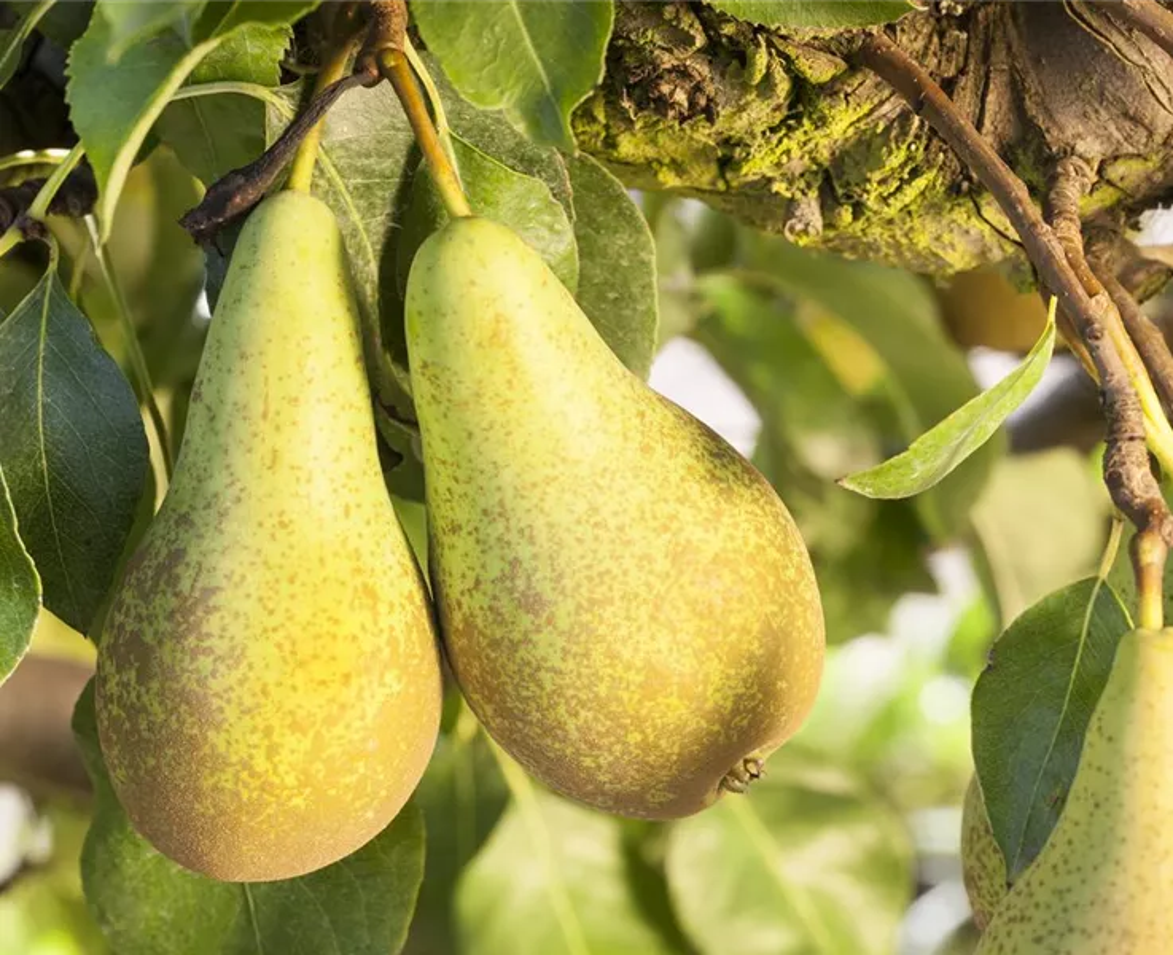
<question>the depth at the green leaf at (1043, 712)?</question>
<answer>approx. 16.8 inches</answer>
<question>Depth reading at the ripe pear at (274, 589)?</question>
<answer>approx. 15.6 inches</answer>
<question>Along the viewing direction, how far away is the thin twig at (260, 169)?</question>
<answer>approx. 16.3 inches</answer>
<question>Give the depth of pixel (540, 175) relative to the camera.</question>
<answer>approx. 17.7 inches</answer>
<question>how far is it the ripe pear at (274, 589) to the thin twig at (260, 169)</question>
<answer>approx. 3.1 inches</answer>
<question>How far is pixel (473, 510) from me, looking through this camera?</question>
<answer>approx. 16.1 inches</answer>
